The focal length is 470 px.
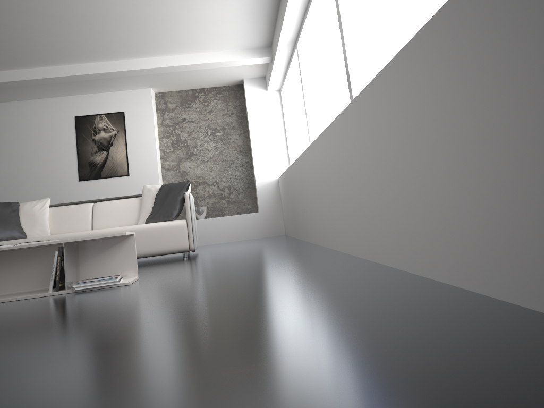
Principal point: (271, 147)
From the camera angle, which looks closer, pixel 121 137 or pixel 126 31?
pixel 126 31

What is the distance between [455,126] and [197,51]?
4954mm

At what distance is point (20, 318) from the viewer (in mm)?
2028

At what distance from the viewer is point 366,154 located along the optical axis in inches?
94.3

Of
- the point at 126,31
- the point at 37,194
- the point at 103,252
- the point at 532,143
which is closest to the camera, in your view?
the point at 532,143

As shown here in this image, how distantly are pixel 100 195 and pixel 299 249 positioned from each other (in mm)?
4176

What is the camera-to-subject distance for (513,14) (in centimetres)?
109

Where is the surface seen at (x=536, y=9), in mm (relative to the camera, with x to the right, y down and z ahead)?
(573, -299, 1014)

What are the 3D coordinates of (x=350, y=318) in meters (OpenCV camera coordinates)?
(0.22, 0.47, 1.29)

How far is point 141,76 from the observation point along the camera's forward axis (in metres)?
6.71

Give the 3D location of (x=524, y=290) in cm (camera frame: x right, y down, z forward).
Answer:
(63, 36, 117)

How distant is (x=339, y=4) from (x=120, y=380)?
2961 mm

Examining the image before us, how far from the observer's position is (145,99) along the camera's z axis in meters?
7.27

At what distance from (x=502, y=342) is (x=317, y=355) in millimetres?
369

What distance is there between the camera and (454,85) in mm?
1409

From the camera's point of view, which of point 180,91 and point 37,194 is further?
point 180,91

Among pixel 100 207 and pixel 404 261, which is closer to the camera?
pixel 404 261

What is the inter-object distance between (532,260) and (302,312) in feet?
2.19

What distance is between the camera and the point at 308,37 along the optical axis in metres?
5.20

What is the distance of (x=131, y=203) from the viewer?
17.3ft

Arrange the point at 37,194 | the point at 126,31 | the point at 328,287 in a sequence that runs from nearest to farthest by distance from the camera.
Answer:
the point at 328,287 → the point at 126,31 → the point at 37,194

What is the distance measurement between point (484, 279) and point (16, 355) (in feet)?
4.47

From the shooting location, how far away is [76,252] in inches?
121
